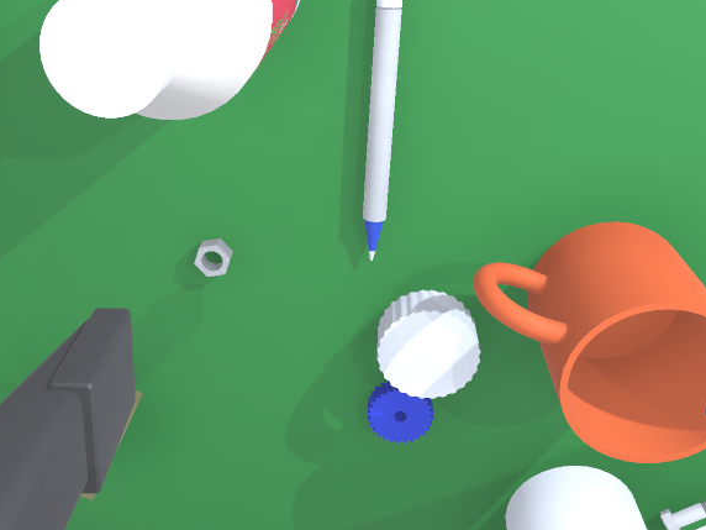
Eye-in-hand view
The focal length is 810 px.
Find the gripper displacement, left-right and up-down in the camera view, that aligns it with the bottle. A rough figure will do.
Left: 5 cm and up: 6 cm.
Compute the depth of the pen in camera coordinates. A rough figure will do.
36 cm.
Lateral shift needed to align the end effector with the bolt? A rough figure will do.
Right: 18 cm.
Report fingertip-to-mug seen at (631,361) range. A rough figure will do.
28 cm.
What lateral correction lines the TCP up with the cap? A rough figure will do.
Right: 4 cm.
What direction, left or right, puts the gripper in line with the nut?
Left.
